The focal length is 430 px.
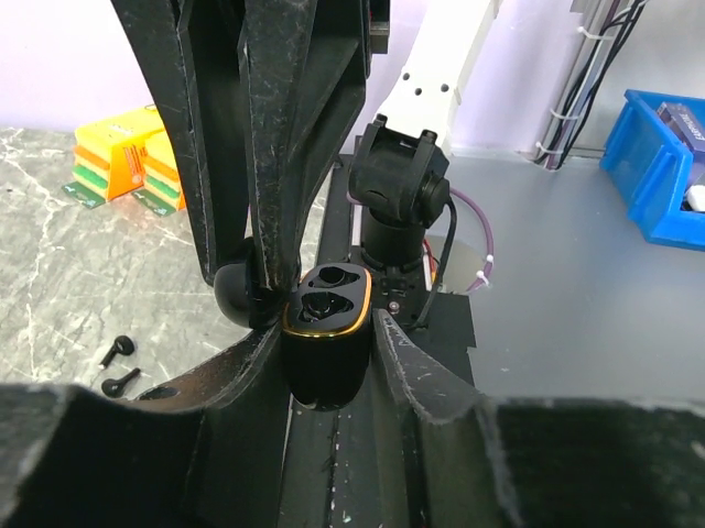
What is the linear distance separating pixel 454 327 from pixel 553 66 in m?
0.435

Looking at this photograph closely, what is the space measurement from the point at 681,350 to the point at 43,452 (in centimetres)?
51.7

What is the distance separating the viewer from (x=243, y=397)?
3.19 inches

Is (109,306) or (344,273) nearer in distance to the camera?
(344,273)

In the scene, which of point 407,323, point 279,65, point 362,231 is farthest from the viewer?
point 362,231

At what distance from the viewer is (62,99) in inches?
26.32

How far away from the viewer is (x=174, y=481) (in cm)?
5.7

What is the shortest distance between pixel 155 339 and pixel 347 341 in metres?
0.321

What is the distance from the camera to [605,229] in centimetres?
55.2

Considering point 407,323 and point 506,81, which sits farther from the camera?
point 506,81

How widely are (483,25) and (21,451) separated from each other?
41.4 cm

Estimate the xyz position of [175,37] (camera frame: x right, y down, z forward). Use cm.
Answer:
(-3.9, -5.1, 9.6)

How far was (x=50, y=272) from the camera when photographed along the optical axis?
0.439 meters

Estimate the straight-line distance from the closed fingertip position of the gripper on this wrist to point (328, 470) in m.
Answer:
0.211

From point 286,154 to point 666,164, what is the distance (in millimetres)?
555

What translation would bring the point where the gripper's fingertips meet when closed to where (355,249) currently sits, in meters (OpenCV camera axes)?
(0.011, -0.038, 0.345)

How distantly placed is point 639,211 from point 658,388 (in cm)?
26.7

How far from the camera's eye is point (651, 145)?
53.9 centimetres

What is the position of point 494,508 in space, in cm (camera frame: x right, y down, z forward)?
(1.3, 2.1, 3.8)

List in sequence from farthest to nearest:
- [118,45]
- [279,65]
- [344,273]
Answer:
[118,45] → [344,273] → [279,65]

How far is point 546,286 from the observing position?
0.467 metres

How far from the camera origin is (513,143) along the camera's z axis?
68.7 centimetres

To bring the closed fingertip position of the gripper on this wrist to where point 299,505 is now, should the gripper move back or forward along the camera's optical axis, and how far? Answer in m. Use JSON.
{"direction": "forward", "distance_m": 0.146}

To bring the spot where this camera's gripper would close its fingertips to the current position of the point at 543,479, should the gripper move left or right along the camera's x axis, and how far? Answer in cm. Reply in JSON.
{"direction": "right", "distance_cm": 2.0}

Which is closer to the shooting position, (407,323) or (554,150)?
(407,323)

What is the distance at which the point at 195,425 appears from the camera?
57 mm

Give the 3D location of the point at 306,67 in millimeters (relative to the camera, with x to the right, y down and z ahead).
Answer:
(-13, -56, 121)
